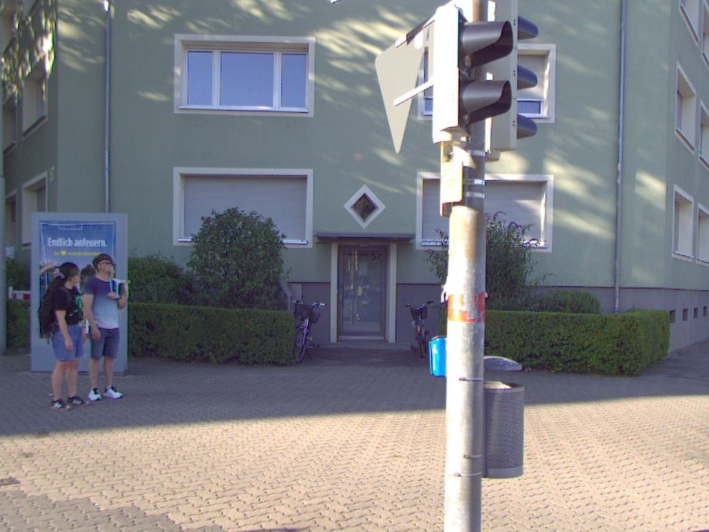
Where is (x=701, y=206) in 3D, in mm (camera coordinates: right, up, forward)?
(10089, 1669, 20739)

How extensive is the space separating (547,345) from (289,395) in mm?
5587

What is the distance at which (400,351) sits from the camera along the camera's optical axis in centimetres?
1488

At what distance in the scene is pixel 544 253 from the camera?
16.4 m

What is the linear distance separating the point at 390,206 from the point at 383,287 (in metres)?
1.95

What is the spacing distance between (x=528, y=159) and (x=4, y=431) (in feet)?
41.9

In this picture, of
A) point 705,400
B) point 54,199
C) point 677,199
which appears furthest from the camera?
point 677,199

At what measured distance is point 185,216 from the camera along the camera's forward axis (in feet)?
54.1

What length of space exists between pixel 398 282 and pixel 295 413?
8.55 meters

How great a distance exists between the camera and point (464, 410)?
8644 millimetres

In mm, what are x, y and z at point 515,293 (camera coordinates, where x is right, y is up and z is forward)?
(3139, -514, 13869)

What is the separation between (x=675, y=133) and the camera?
56.1 ft

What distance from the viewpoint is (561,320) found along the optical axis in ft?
41.7

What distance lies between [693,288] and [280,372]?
13717 millimetres

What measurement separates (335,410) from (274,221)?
8.93 metres

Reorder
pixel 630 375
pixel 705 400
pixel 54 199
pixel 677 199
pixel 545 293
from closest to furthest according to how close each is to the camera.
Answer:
pixel 705 400, pixel 630 375, pixel 545 293, pixel 54 199, pixel 677 199

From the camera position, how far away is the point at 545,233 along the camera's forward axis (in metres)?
16.7

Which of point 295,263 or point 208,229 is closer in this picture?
point 208,229

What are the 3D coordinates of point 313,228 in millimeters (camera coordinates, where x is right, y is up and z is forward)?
(-928, 806, 16248)

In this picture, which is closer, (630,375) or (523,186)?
(630,375)

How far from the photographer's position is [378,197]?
16.3m

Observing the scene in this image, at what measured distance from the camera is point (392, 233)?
49.8ft

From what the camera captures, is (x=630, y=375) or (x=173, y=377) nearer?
(x=173, y=377)
